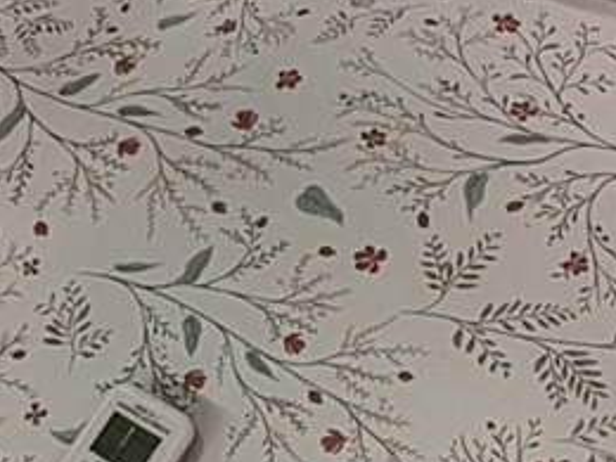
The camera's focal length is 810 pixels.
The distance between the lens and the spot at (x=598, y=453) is 13.7in.
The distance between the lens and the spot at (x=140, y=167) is 18.9in.
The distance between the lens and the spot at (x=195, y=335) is 16.3in.
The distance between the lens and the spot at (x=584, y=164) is 17.1in.
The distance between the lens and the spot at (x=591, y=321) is 15.1in.
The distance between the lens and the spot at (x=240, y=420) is 15.1in.
